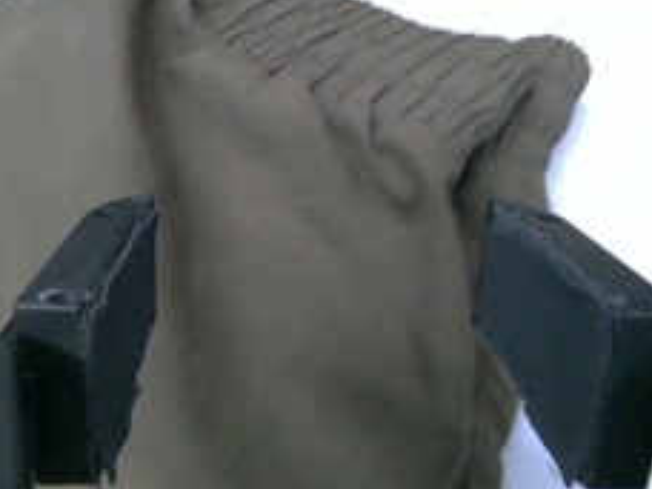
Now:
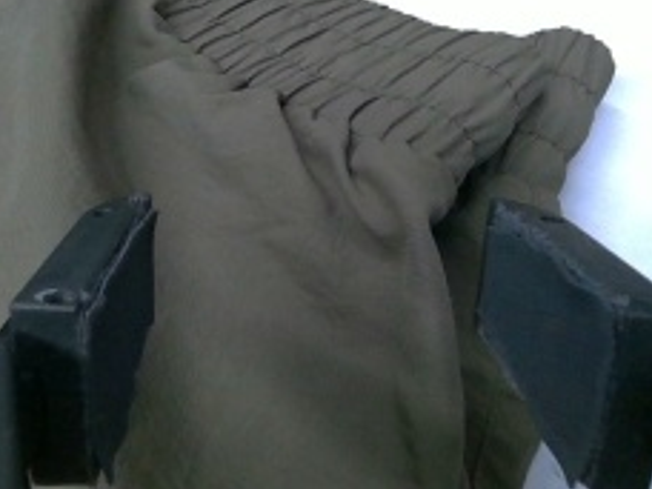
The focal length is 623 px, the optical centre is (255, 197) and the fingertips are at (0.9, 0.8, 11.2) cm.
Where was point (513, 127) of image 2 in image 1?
[508, 115]
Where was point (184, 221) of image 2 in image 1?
[221, 190]
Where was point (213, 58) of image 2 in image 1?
[243, 49]
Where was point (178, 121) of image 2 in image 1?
[215, 102]
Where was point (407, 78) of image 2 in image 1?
[417, 71]
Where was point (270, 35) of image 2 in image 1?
[293, 31]
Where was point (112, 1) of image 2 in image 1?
out of view
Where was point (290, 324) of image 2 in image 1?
[318, 280]
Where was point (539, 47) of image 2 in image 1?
[528, 49]
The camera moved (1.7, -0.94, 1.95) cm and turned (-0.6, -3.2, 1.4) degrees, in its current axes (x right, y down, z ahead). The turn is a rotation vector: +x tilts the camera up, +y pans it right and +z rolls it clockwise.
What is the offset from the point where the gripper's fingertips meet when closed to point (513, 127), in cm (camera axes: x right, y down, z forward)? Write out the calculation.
In image 1: (508, 115)
Lens distortion: small
With the camera's turn undone = (508, 115) rotated by (0.6, 3.2, -1.4) degrees = (548, 99)
Shift in x = 548 − 513 = 35 px
Pixels from centre = 548 − 255 = 293 px
Depth = (focal length × move right − pixels from centre × move ahead) ÷ shift = (623 × 1.7 − 293 × 1.95) ÷ 35 = (1059.1 − 571.35) ÷ 35 = 487.75 ÷ 35 = 13.9 cm
Right of the camera = (x − centre x) × depth ÷ focal length = (513 − 255) × 13.9 ÷ 623 = 5.8 cm
Down from the camera = (y − centre y) × depth ÷ focal length = (127 − 197) × 13.9 ÷ 623 = -1.6 cm
From the fingertips = (right, down, depth) − fingertips = (5.8, -1.6, 13.9) − (0.9, 0.8, 11.2) = (4.9, -2.4, 2.7) cm
Is that point where the fingertips would close? no
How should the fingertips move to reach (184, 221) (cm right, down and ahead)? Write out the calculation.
In image 1: (221, 190)
Lens distortion: small
With the camera's turn undone = (221, 190) rotated by (0.6, 3.2, -1.4) degrees = (256, 184)
Shift in x = 256 − 184 = 72 px
Pixels from centre = 256 − 255 = 1 px
Depth = (focal length × move right − pixels from centre × move ahead) ÷ shift = (623 × 1.7 − 1 × 1.95) ÷ 72 = (1059.1 − 1.95) ÷ 72 = 1057.15 ÷ 72 = 14.7 cm
Right of the camera = (x − centre x) × depth ÷ focal length = (184 − 255) × 14.7 ÷ 623 = -1.7 cm
Down from the camera = (y − centre y) × depth ÷ focal length = (221 − 197) × 14.7 ÷ 623 = 0.6 cm
From the fingertips = (right, down, depth) − fingertips = (-1.7, 0.6, 14.7) − (0.9, 0.8, 11.2) = (-2.6, -0.2, 3.5) cm
Is that point where the fingertips would close? no
